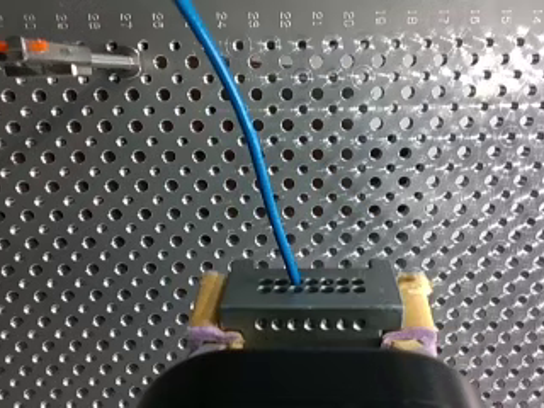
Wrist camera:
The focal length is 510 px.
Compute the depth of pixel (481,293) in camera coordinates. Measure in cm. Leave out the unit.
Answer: 36.8
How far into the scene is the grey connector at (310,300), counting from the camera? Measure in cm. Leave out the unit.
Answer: 11.4
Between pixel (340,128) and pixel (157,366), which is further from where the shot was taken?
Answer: pixel (157,366)
